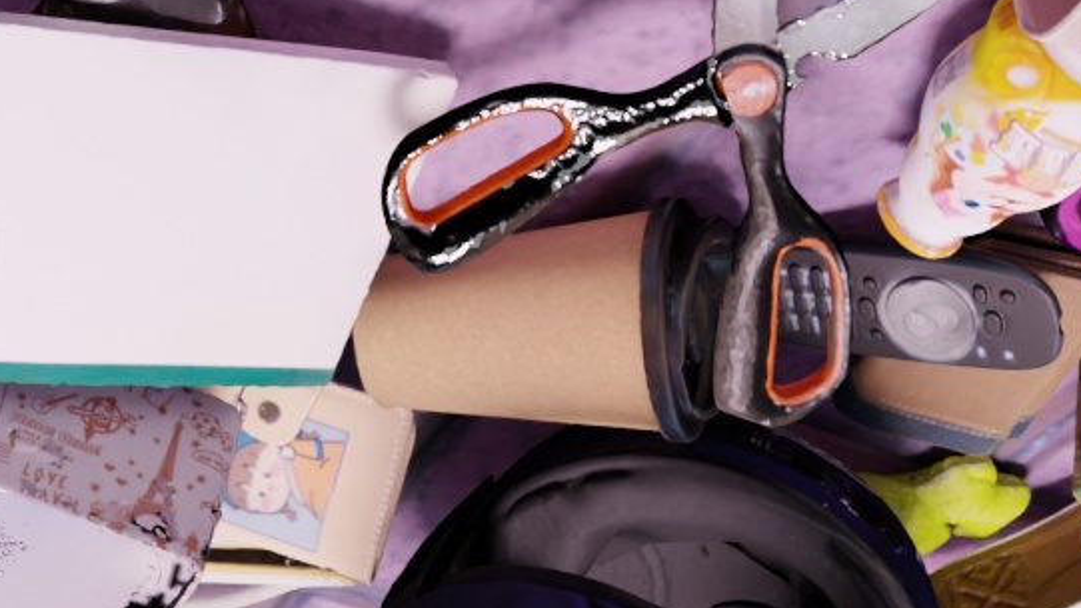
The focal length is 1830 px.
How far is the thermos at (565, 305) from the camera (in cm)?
70.3
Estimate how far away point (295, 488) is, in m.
0.74
